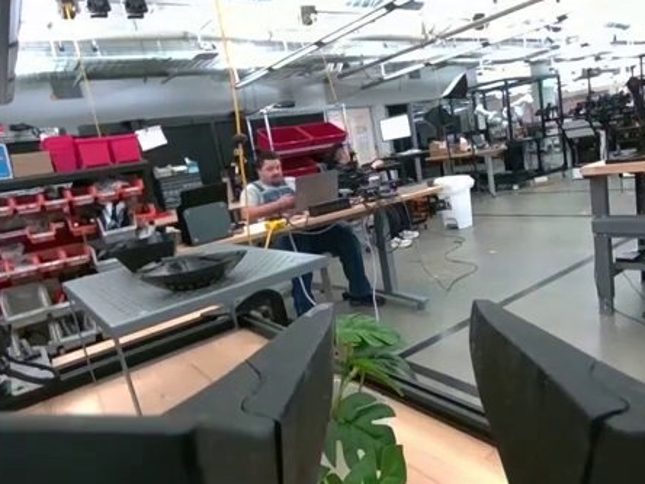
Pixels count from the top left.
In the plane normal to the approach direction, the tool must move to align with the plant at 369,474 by 0.1 cm to the left and 17.9 cm down.
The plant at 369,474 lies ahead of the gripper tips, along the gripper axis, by 12.3 cm.
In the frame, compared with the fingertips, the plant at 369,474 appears lower.
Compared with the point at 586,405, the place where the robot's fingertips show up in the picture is higher.
